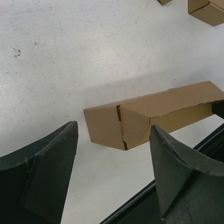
[request] How far do I need to slide sideways to line up with the paper box at column 161, row 109? No need to be exact.
[reply] 5 cm right
[request] What distance along the pointing axis separates the jaws from the paper box at column 161, row 109? No need to be exact.
[reply] 4 cm
